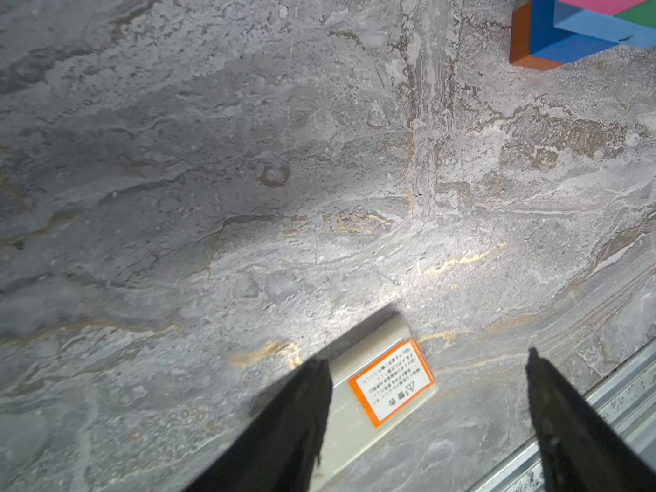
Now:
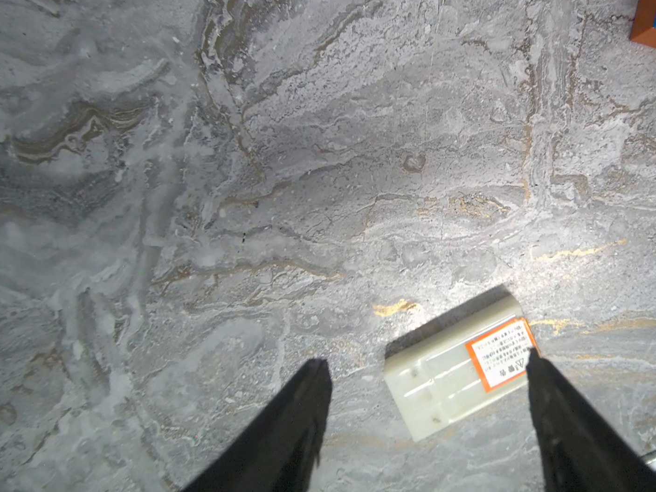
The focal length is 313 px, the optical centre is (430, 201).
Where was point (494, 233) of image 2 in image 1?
[378, 250]
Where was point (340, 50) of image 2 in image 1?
[154, 27]
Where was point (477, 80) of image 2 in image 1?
[349, 79]
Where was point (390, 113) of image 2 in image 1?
[238, 113]
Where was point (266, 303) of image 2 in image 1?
[52, 384]
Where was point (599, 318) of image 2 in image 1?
[486, 321]
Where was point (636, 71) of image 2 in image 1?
[509, 79]
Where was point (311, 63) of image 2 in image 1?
[106, 40]
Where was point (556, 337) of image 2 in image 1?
[447, 349]
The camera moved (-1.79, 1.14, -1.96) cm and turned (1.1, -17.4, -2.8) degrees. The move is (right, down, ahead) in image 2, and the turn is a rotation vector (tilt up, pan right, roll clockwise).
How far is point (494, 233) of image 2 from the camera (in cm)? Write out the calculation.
Same point in image 1: (378, 250)
Lens distortion: small
Corrected for the turn = (378, 250) rotated by (-1.1, 17.4, 2.8) degrees = (471, 256)
Shift in x = 471 - 494 = -23 px
Pixels from centre = 471 - 430 = 41 px
Depth = (focal length * move right - pixels from centre * move ahead) / shift = (313 * (-1.79) - 41 * (-1.96)) / (-23) = (-560.27 - (-80.36)) / (-23) = -479.91 / (-23) = 20.9 cm
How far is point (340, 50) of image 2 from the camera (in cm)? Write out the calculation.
Same point in image 1: (154, 27)
Lens distortion: small, but non-square pixels can throw off triangulation
Depth: about 19.2 cm
